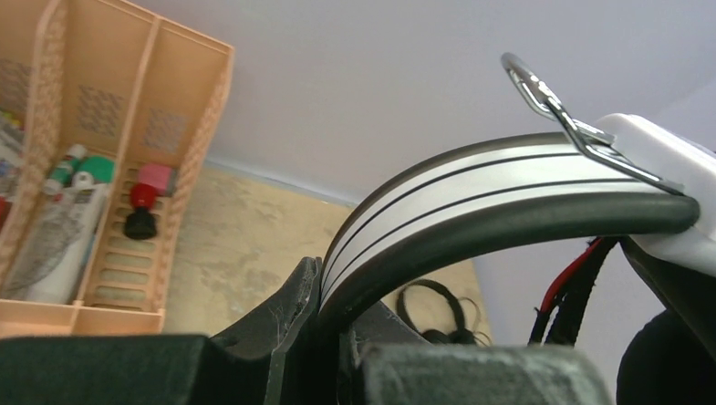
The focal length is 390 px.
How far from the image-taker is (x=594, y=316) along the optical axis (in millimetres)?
723

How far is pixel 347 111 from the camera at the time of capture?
24.84 inches

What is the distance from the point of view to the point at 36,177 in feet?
1.51

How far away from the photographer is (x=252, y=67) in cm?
54.4

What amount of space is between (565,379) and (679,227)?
55 millimetres

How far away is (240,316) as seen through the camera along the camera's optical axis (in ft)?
1.89

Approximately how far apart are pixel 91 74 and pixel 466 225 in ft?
1.76

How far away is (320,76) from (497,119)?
319 millimetres

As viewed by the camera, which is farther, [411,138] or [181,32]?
[411,138]

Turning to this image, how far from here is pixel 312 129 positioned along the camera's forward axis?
0.66 m

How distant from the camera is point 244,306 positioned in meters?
0.59

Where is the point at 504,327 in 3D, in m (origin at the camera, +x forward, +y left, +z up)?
(0.867, -0.324, -0.277)

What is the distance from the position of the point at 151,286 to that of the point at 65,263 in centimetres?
10.6

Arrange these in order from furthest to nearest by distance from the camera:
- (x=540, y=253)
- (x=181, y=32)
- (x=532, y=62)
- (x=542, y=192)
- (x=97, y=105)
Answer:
(x=540, y=253), (x=532, y=62), (x=97, y=105), (x=181, y=32), (x=542, y=192)

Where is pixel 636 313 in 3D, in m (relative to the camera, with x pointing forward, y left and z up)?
(0.667, -0.474, -0.189)

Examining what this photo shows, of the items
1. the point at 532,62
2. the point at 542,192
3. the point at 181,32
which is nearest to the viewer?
the point at 542,192

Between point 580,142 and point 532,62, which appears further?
point 532,62

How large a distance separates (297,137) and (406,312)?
381 millimetres

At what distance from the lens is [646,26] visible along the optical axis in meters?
0.55

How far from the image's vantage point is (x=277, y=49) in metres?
0.52

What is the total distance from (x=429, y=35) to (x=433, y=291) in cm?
52.1

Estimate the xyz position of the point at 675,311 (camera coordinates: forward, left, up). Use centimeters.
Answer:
(8.9, -7.2, -2.5)
